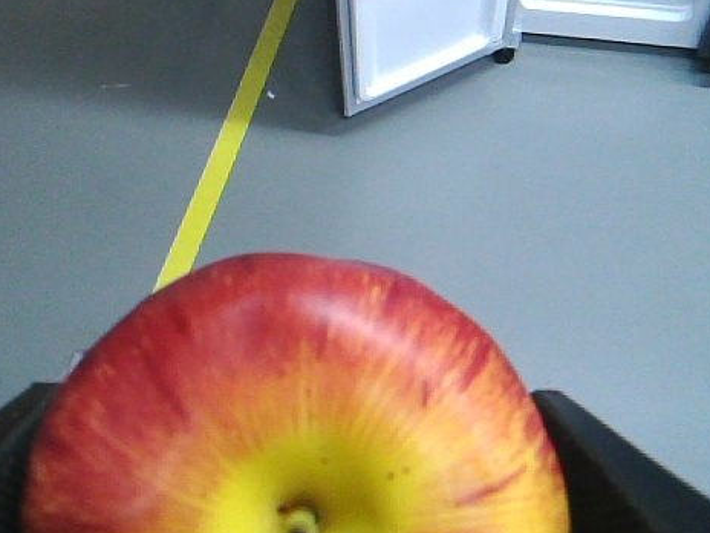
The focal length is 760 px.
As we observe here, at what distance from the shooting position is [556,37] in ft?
5.326

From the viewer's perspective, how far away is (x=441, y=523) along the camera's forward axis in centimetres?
9.4

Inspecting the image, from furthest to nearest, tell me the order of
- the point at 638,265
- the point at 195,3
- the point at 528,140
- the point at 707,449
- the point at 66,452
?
the point at 195,3 → the point at 528,140 → the point at 638,265 → the point at 707,449 → the point at 66,452

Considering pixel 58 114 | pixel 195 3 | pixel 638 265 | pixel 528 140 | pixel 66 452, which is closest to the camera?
pixel 66 452

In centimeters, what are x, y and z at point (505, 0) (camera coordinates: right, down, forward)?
(28.3, -50.3, 145.0)

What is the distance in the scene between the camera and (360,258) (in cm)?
140.5

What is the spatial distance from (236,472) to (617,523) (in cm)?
4.6

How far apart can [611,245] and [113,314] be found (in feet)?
2.911

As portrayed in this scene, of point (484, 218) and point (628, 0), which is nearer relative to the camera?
point (484, 218)

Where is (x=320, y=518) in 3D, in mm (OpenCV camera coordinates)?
(-4, 32, 96)

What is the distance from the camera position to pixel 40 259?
4.637 feet

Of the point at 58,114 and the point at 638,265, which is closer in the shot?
the point at 638,265

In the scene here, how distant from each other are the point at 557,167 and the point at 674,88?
30.5 cm

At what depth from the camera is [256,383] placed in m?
0.095

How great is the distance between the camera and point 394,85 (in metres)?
1.470

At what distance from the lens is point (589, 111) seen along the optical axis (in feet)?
4.968

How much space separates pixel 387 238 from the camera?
1391 millimetres

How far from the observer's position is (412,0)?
1332mm

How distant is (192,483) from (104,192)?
4.884 ft

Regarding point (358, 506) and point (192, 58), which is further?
point (192, 58)

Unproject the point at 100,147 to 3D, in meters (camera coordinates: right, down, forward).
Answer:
(-0.534, -0.249, 1.551)

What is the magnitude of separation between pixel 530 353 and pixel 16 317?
90.9cm

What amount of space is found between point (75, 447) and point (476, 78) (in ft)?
5.144
